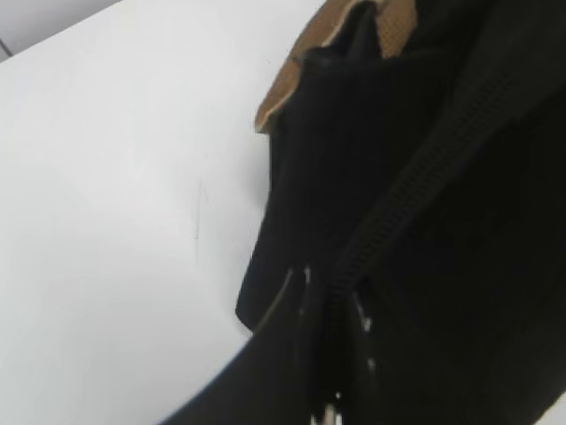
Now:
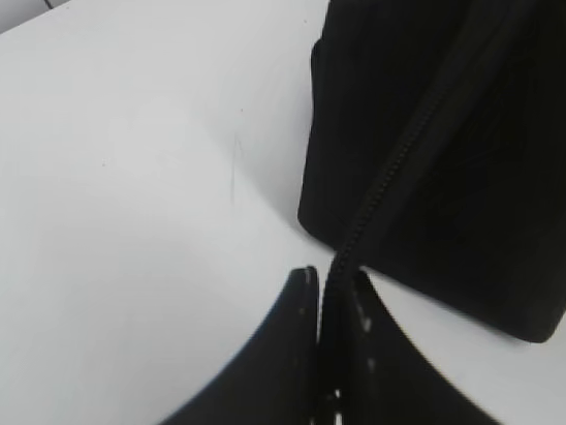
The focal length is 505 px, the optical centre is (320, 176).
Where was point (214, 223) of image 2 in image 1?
[174, 279]
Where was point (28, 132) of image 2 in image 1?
out of view
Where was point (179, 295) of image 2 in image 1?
[136, 359]
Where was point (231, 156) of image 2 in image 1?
[193, 206]
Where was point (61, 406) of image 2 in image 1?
out of view
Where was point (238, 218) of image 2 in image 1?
[199, 272]
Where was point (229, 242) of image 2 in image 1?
[190, 298]
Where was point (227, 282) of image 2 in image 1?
[188, 343]
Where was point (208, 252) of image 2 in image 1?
[167, 311]
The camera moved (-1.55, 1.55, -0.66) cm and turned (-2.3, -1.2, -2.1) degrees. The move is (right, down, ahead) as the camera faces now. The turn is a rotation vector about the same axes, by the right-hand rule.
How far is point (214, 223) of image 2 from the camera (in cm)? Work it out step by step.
In image 1: (174, 279)
Lens distortion: small
With the camera's turn undone = (174, 279) rotated by (2.3, 1.2, 2.1) degrees = (183, 252)
Shift in x = 183 - 214 = -31 px
Pixels from centre = 183 - 320 = -137 px
Depth = (focal length * move right - pixels from centre * move ahead) / shift = (505 * (-1.55) - (-137) * (-0.66)) / (-31) = (-782.75 - 90.42) / (-31) = -873.17 / (-31) = 28.2 cm
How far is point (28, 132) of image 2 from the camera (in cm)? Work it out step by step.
In image 1: out of view, so can't triangulate
Depth by eye ≈ 32.7 cm
